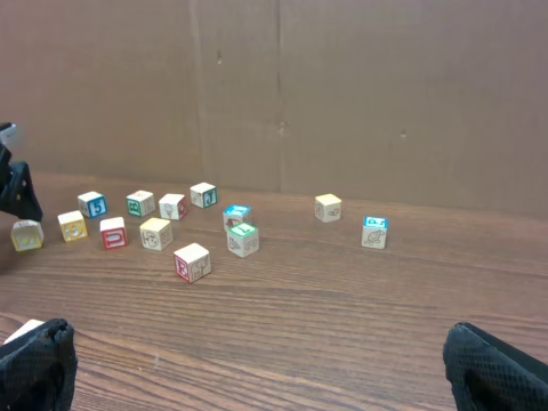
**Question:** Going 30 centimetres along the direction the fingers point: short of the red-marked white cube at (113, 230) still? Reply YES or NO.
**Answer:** YES.

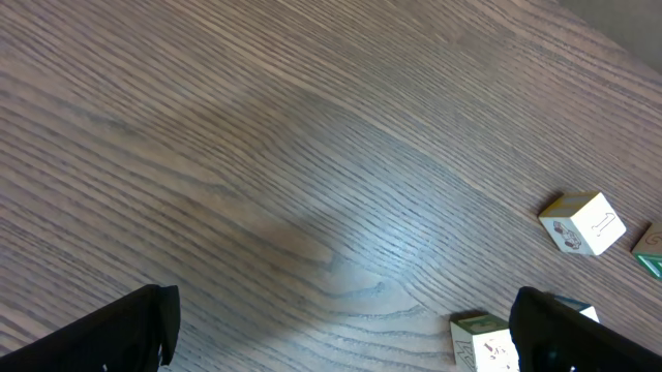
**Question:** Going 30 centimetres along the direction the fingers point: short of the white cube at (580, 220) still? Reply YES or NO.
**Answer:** NO.

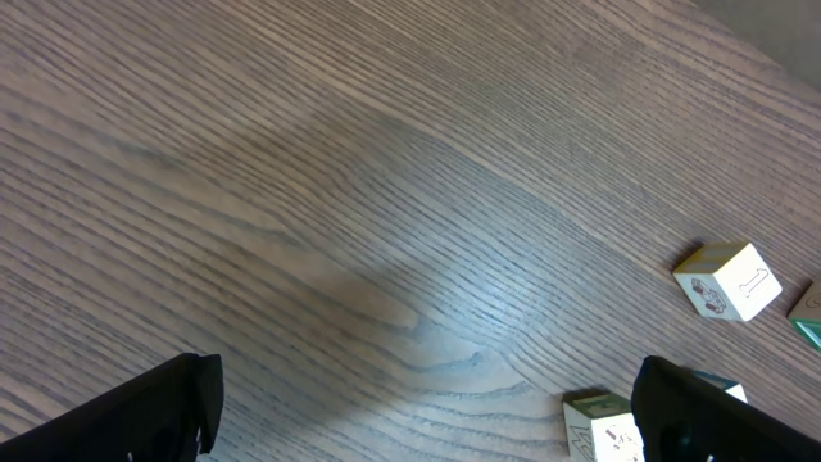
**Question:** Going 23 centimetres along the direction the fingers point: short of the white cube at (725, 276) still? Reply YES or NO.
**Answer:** NO.

